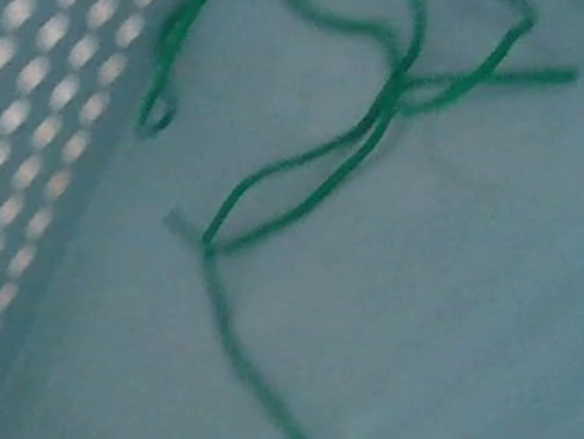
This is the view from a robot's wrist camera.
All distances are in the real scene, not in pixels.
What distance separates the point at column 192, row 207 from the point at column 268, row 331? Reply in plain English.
Around 52 millimeters, point to point.
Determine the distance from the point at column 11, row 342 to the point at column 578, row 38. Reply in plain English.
About 212 millimeters apart.
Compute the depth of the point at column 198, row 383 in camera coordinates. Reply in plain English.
The camera is 279 millimeters from the point at column 198, row 383.
